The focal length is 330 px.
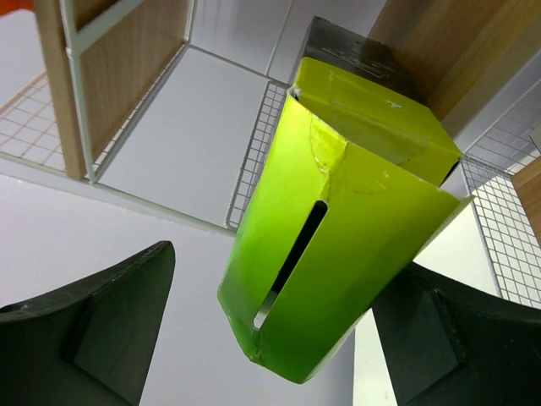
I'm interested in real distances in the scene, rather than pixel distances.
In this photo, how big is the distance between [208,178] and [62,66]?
0.12 metres

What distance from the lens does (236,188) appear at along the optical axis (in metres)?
0.25

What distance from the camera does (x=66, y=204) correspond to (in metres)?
0.63

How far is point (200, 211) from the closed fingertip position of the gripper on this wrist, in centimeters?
9.1

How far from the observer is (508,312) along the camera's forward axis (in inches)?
2.62

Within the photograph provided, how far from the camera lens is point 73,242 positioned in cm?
60.2

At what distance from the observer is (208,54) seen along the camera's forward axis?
34.0 cm

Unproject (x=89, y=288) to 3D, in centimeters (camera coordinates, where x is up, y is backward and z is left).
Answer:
(-2.4, -9.0, 4.9)

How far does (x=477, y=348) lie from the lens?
0.07 m

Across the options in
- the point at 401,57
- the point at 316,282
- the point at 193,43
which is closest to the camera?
the point at 316,282

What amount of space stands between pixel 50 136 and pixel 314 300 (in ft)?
0.71

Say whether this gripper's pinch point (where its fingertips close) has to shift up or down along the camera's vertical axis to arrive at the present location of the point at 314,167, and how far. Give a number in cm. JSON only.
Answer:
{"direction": "up", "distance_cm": 2.7}

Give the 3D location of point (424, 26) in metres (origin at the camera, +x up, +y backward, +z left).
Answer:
(0.095, -0.179, -0.085)

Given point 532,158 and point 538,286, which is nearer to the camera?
point 538,286

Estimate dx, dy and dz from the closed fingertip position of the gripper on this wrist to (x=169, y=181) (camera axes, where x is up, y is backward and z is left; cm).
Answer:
(3.3, -8.4, 6.7)

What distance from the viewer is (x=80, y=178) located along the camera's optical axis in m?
0.21

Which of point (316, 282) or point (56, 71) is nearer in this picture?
point (316, 282)

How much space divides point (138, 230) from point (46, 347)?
24.44 inches

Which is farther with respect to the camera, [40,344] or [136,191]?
[136,191]

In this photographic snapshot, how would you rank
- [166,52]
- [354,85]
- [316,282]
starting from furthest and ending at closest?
[166,52] → [354,85] → [316,282]

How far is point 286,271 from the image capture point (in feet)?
0.32

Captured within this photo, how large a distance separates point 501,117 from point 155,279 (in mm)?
370

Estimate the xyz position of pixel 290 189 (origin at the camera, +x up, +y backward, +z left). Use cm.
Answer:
(0.3, -8.6, -0.6)

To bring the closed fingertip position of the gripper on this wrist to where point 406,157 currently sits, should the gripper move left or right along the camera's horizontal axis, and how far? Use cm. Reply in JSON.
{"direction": "right", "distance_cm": 4.4}

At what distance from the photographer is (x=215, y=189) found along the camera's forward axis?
24.3 centimetres

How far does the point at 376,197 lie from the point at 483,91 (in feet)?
0.26

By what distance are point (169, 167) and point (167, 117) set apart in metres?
0.05
